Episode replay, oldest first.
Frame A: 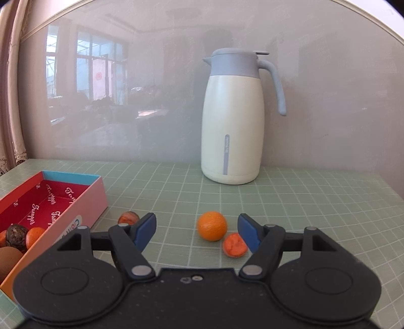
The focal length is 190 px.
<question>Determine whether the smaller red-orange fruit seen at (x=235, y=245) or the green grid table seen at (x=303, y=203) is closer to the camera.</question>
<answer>The smaller red-orange fruit</answer>
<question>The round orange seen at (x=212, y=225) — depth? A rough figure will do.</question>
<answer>22 centimeters</answer>
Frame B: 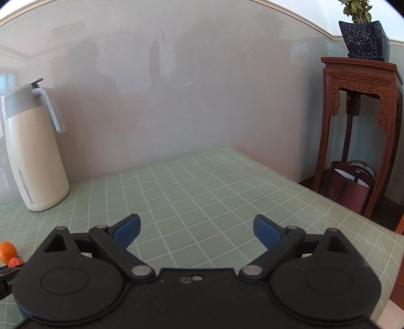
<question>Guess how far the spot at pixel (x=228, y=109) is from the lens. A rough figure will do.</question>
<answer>55 centimeters</answer>
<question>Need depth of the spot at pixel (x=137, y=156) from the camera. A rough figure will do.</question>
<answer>48 centimeters</answer>
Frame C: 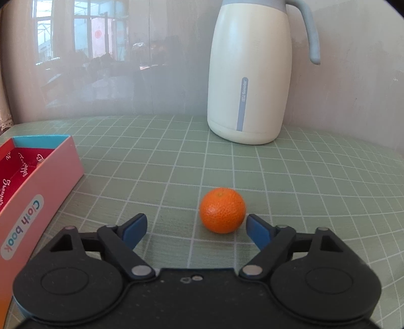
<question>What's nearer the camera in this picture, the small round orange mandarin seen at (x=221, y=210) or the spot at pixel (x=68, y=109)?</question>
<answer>The small round orange mandarin seen at (x=221, y=210)</answer>
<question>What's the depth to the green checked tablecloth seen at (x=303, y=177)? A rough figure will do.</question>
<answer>22 centimeters</answer>
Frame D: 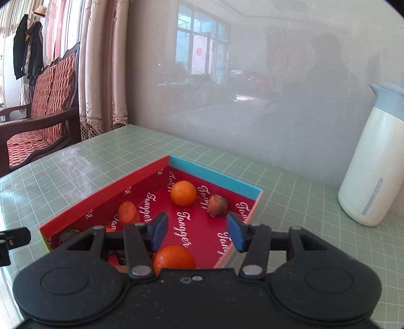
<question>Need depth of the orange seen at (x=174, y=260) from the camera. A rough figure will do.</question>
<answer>17 centimeters</answer>
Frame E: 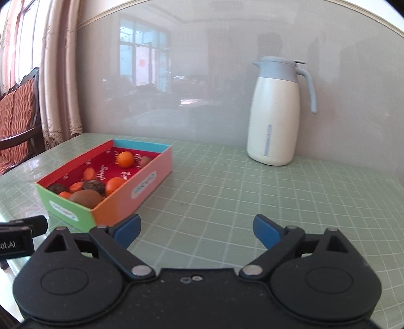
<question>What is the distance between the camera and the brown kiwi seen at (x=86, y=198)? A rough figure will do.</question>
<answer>24 centimeters</answer>
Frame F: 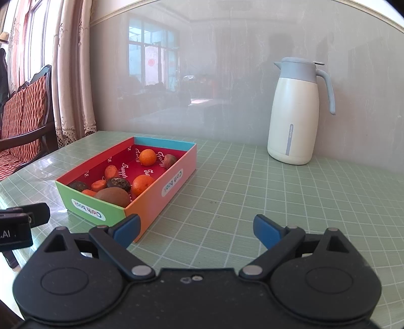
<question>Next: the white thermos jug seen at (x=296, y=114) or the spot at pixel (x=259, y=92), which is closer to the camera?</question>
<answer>The white thermos jug seen at (x=296, y=114)</answer>
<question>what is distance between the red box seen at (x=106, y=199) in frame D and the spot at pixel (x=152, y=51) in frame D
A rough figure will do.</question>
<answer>54 centimeters</answer>
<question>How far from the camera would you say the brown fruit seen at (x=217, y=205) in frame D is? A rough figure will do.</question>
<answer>26 centimeters</answer>
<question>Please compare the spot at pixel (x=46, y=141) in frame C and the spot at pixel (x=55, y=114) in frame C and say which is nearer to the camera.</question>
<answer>The spot at pixel (x=46, y=141) in frame C</answer>
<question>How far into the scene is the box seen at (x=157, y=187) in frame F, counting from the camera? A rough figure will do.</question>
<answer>26 centimeters</answer>
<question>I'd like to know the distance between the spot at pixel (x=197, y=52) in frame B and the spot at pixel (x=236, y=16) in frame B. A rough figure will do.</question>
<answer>21 centimeters</answer>
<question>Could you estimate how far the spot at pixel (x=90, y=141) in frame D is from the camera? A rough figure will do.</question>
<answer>49 centimeters</answer>
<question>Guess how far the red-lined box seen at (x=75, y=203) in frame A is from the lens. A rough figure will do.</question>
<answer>21 centimeters</answer>
